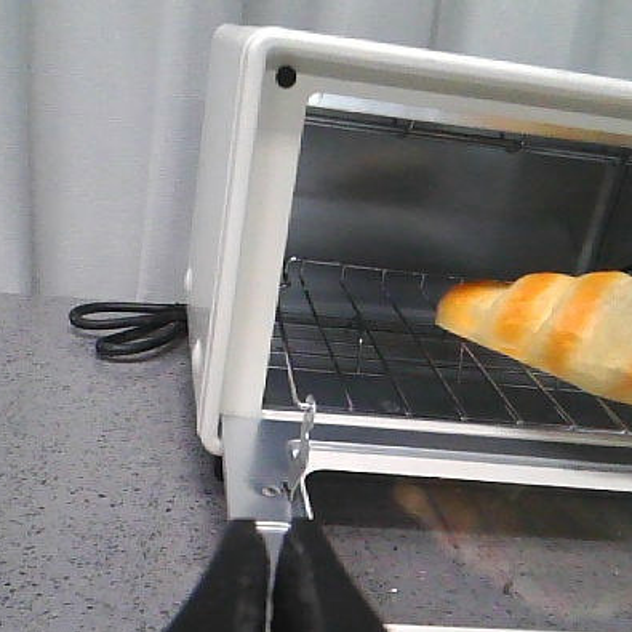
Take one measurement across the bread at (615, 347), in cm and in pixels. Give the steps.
Physical size ~ 5.6 cm
Edges: (605, 397), (630, 276)
Size in the image = sqrt((630 - 605)**2 + (397 - 276)**2) = 124 px
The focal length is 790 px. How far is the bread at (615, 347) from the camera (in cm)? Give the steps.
Distance from the camera = focal length * physical size / size in the image = 790 * 5.6 / 124 = 35.7 cm
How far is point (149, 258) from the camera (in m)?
0.59
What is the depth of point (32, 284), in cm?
60.4
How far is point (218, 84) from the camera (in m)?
0.40
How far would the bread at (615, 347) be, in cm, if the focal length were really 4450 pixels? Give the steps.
Distance from the camera = focal length * physical size / size in the image = 4450 * 5.6 / 124 = 201.0 cm
